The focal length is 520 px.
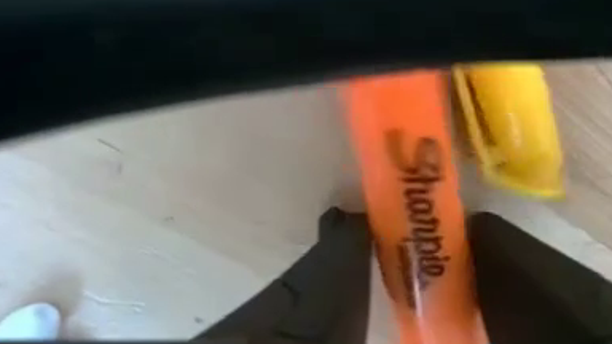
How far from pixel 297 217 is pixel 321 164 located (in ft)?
0.04

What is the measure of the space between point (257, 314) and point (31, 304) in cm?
6.3

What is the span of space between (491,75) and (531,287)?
0.04 metres

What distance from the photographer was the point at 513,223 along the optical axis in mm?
99

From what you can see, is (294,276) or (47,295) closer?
(294,276)

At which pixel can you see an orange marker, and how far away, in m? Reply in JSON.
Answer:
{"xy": [407, 179], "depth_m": 0.086}

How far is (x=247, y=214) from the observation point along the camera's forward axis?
0.10m

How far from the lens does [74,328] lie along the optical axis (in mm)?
110

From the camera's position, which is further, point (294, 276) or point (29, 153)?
point (29, 153)

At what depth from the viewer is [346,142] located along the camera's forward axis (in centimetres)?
9.5

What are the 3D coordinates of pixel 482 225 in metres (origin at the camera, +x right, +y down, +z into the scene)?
(0.034, 0.010, 0.095)

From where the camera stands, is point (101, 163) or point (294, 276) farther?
point (101, 163)

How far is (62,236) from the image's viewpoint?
10.3 centimetres

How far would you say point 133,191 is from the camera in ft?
0.33

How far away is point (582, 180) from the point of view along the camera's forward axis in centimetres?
9.5

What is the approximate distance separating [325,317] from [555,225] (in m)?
0.06

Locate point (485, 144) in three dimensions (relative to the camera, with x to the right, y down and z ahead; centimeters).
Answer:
(3.2, -0.5, 9.0)

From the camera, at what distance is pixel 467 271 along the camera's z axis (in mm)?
94
